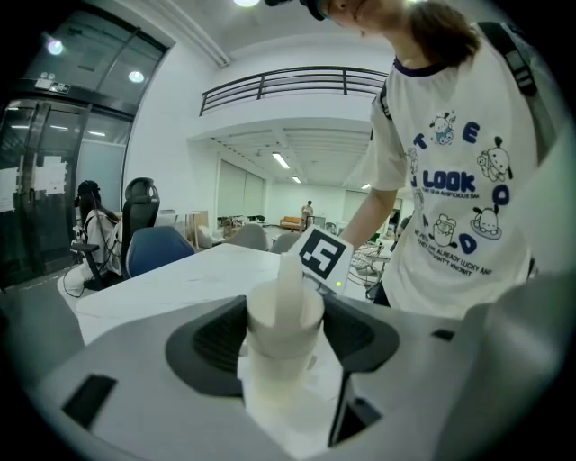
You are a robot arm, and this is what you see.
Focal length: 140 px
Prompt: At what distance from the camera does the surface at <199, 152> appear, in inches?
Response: 103.7 inches.

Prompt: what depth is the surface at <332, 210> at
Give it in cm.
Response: 494.6 centimetres.

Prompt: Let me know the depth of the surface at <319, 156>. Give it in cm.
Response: 347.1 centimetres.

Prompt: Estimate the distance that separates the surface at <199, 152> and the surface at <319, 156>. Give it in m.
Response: 3.130 metres.

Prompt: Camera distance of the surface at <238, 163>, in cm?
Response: 405.5 centimetres.

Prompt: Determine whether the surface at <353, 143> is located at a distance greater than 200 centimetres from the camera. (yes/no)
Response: Yes.

